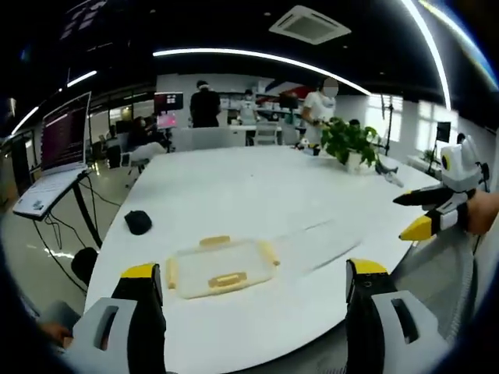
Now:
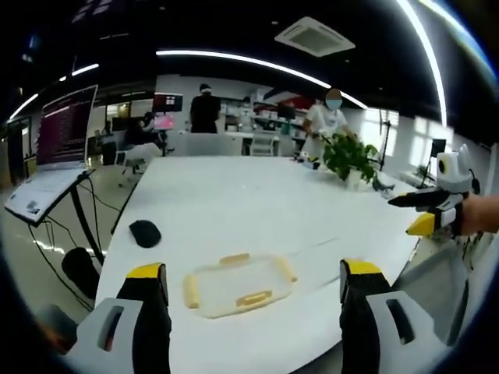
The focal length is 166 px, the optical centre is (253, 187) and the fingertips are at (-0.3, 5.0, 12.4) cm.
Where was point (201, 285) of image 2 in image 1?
[180, 267]
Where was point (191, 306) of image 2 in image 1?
[169, 287]
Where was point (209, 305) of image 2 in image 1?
[185, 286]
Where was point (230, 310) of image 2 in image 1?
[206, 291]
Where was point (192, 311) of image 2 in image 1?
[171, 291]
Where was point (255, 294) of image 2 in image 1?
[227, 275]
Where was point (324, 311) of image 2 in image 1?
[309, 298]
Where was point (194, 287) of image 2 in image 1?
[173, 269]
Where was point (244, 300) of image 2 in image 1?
[216, 281]
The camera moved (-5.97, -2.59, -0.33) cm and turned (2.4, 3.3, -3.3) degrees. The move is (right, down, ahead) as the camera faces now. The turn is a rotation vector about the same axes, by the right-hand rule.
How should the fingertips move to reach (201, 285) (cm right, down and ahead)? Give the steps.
Same point in image 1: (180, 267)
Lens distortion: too large to triangulate
Depth by eye ~ 24.7 cm
Right of the camera ~ -9.2 cm
Down from the camera ~ 17.3 cm
Offset = (right, down, depth) - fingertips = (-9.2, 17.3, 24.7) - (-0.3, 5.0, 12.4) = (-8.9, 12.3, 12.3) cm
Is that point where the fingertips would close? no
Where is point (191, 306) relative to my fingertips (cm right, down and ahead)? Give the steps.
Same point in image 1: (169, 287)
Lens distortion: too large to triangulate
Depth by eye ~ 20.0 cm
Right of the camera ~ -9.9 cm
Down from the camera ~ 18.9 cm
Offset = (right, down, depth) - fingertips = (-9.9, 18.9, 20.0) - (-0.3, 5.0, 12.4) = (-9.6, 13.9, 7.6) cm
Is that point where the fingertips would close? no
